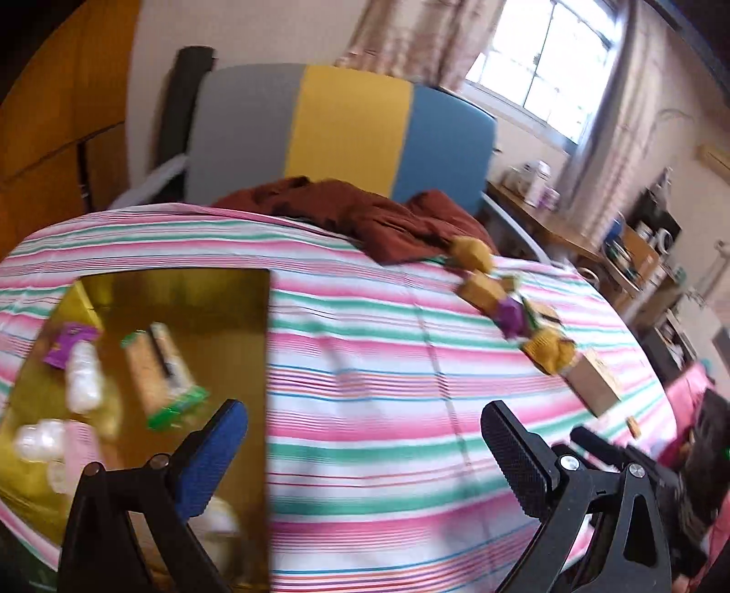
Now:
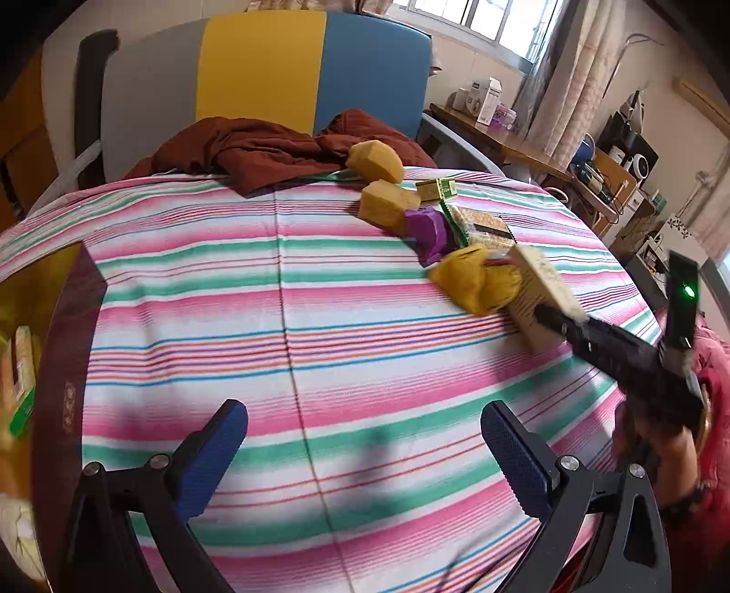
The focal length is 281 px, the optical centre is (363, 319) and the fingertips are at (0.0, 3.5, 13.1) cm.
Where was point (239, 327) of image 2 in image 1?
[407, 367]
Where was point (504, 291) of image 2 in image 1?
[569, 358]
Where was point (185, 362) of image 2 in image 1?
[376, 387]
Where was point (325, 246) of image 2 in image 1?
[447, 318]
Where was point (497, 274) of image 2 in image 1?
[566, 346]
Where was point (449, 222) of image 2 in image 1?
[524, 310]
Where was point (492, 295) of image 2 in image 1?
[562, 360]
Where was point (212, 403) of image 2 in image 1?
[403, 416]
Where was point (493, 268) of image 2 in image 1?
[563, 343]
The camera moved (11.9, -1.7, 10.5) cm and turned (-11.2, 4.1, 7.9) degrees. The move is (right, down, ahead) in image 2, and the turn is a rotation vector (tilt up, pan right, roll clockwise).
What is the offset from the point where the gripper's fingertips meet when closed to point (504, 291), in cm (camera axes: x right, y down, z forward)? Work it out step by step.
In image 1: (569, 358)
Lens distortion: too large to triangulate
Depth by eye ≈ 22.3 cm
Right of the camera ≈ 12.4 cm
Down from the camera ≈ -2.4 cm
Offset = (right, down, depth) - fingertips = (12.4, -2.4, 22.3) - (0.0, 3.5, 13.1) = (12.4, -5.9, 9.2) cm
Would the fingertips close on that exact spot? no
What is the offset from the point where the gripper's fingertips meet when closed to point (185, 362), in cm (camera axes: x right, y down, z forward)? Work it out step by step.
In image 1: (376, 387)
Lens distortion: too large to triangulate
Depth by eye ≈ 16.1 cm
Right of the camera ≈ -12.0 cm
Down from the camera ≈ 3.0 cm
Offset = (right, down, depth) - fingertips = (-12.0, 3.0, 16.1) - (0.0, 3.5, 13.1) = (-12.0, -0.5, 3.0) cm
Would the fingertips close on that exact spot? no
